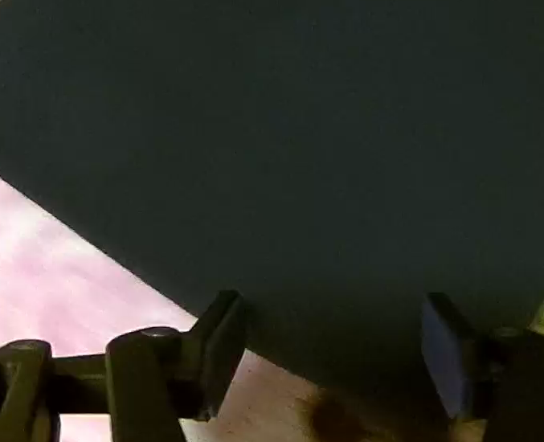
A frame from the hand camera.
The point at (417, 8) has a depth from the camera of 0.233 meters.
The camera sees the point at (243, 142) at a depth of 0.228 meters.
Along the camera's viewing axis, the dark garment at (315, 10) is 0.235 meters out.
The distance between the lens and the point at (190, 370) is 0.106 meters.
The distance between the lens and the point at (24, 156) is 0.235 meters.
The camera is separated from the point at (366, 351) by 0.213 meters.
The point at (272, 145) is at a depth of 0.227 meters.
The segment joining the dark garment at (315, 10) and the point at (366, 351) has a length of 0.137 meters.
